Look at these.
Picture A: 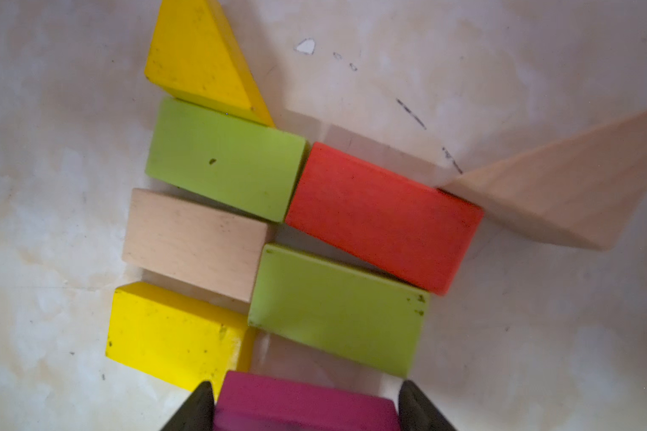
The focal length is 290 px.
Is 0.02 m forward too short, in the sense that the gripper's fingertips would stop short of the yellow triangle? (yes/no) Yes.
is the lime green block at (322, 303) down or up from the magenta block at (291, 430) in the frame up
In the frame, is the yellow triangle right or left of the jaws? left
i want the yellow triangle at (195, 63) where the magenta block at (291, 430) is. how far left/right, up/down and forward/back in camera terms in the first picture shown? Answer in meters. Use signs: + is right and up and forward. [+0.03, -0.11, -0.01]
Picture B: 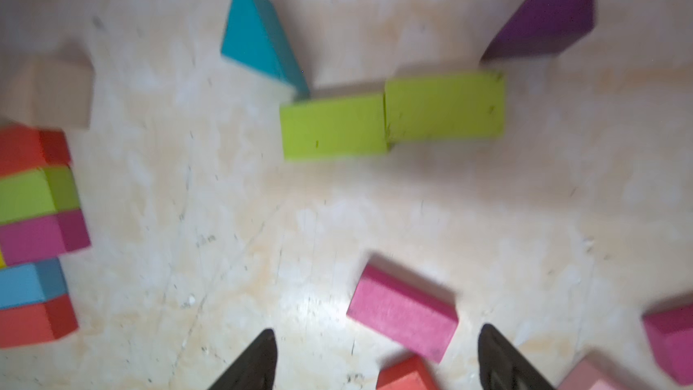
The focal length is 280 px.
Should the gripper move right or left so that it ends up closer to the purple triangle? right
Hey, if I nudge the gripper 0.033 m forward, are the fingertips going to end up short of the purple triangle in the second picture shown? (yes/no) Yes.
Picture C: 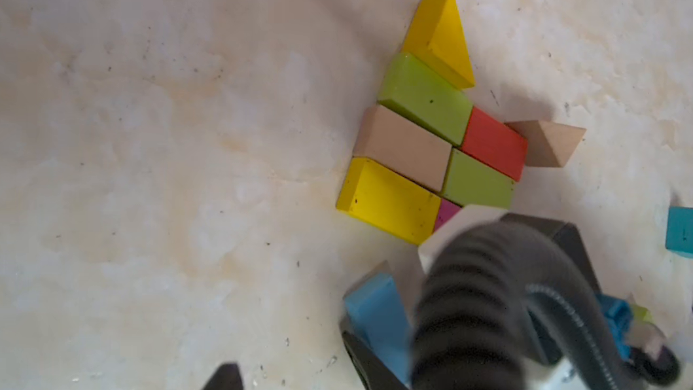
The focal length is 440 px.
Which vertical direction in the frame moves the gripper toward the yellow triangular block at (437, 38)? up
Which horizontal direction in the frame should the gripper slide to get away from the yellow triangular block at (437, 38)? left
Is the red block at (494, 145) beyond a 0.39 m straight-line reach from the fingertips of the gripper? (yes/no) No.
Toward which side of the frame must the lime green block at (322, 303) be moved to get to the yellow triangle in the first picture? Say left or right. left
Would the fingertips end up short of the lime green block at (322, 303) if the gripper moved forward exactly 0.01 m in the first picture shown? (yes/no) Yes.
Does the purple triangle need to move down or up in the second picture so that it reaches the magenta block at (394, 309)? down
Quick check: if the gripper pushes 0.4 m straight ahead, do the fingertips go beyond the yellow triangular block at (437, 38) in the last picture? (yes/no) Yes.
